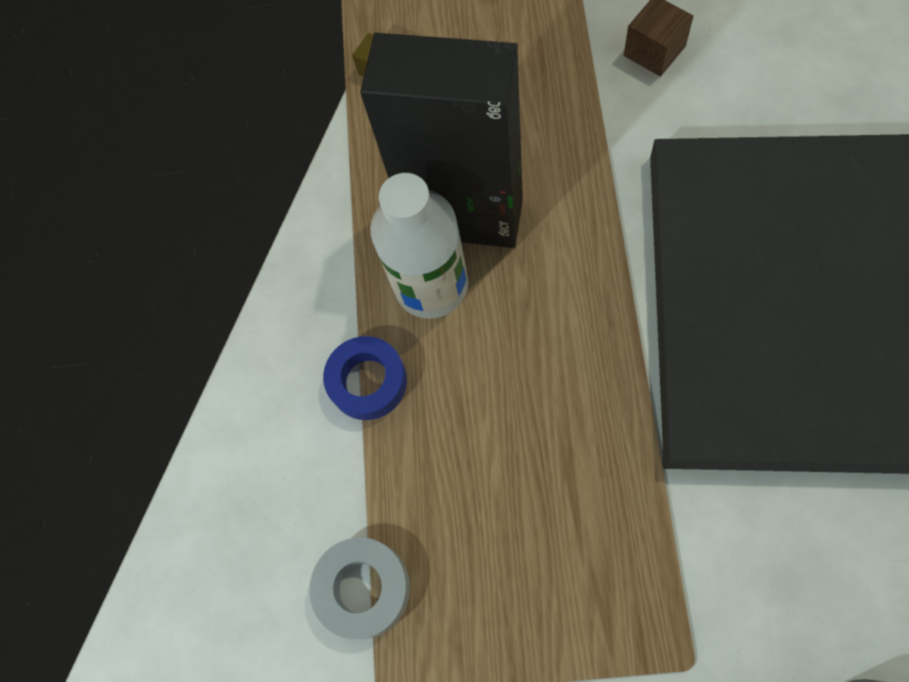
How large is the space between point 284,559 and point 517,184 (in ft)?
0.998

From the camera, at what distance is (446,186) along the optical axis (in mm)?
550

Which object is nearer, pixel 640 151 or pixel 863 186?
pixel 863 186

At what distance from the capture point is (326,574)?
53.9 centimetres

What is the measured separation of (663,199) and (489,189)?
0.139 m

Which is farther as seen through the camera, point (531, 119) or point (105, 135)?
point (105, 135)

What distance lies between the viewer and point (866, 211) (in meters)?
0.580

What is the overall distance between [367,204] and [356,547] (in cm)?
26.3

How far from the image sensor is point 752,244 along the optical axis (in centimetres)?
58.0

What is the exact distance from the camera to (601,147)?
2.114 feet

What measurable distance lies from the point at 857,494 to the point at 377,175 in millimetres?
415

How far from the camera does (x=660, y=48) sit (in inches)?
24.99

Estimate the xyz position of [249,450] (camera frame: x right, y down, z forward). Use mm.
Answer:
(-147, 79, 594)

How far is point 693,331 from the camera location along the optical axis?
563mm

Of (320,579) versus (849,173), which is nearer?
(320,579)

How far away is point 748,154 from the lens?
23.73 inches

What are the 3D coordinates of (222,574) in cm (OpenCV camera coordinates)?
(-15.9, 16.0, 56.7)

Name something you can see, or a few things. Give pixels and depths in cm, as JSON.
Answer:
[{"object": "block", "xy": [657, 35], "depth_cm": 63.3}, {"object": "box", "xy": [451, 125], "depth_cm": 47.9}]
